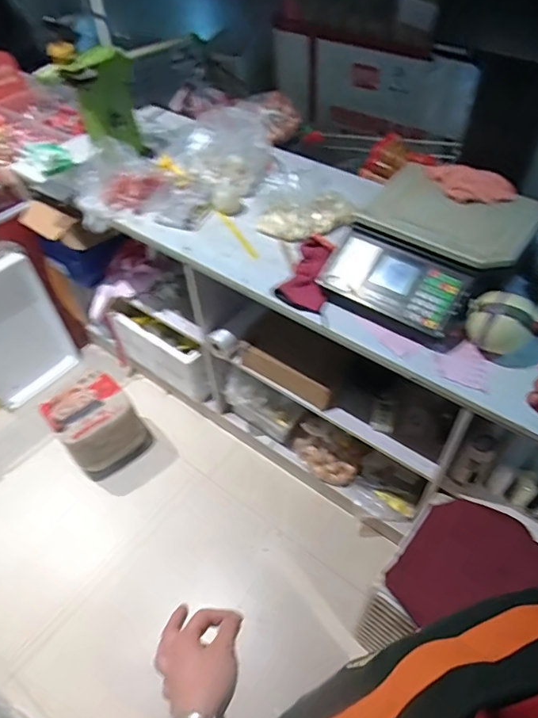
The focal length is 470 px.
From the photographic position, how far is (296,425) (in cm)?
155.0

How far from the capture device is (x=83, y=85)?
4.621 feet

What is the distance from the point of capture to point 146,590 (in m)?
1.462

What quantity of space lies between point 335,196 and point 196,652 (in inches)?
47.28

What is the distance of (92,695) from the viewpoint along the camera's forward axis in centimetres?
126.0

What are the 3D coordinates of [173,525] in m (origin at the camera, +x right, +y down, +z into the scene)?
(-0.329, 0.575, 1.595)

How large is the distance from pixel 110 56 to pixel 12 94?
2.820ft

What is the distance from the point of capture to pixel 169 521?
160.2cm

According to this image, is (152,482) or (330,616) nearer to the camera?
(330,616)

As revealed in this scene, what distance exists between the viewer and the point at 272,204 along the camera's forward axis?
4.499 ft

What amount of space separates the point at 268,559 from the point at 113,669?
53.6cm

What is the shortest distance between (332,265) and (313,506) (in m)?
0.859

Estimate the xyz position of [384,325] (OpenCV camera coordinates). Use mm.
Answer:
(252, -71, 1026)

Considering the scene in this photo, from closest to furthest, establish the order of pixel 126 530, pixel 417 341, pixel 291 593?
pixel 417 341 → pixel 291 593 → pixel 126 530

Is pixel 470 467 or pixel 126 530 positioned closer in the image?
pixel 470 467

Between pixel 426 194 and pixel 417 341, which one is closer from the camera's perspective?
pixel 417 341

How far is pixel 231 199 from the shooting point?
55.32 inches

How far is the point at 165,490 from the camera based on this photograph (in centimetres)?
167.4

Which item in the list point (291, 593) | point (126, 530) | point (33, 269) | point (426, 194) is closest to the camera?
point (426, 194)

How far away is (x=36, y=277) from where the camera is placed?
1843 millimetres

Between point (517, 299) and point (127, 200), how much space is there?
104.9 centimetres

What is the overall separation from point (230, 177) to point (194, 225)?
0.697 feet

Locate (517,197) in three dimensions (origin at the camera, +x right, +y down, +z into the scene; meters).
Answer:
(0.545, -0.351, 1.045)
